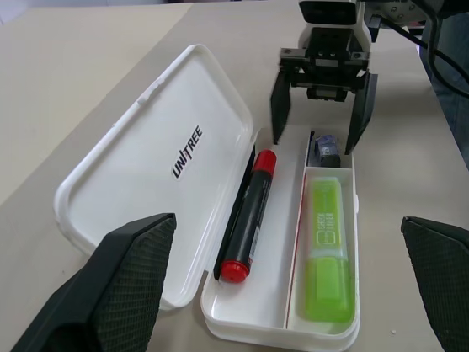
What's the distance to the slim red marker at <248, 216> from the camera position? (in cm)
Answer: 22.5 centimeters.
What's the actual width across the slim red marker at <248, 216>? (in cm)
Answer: 1.7 centimeters.
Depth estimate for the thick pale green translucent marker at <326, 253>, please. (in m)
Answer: 0.207 meters.
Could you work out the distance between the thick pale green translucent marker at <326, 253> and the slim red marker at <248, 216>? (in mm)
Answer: 57 millimeters.
